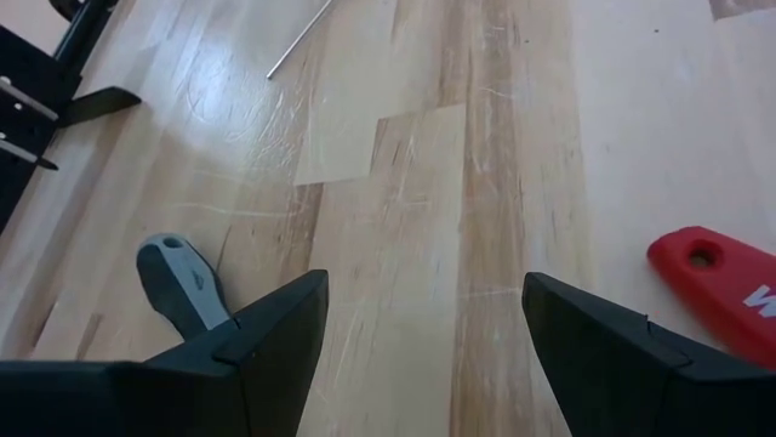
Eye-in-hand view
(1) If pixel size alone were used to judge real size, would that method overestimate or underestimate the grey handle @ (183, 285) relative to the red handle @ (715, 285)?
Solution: underestimate
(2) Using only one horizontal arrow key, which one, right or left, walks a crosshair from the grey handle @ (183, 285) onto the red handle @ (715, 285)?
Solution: right
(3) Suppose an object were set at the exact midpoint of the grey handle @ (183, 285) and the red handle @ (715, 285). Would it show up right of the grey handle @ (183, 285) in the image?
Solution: yes
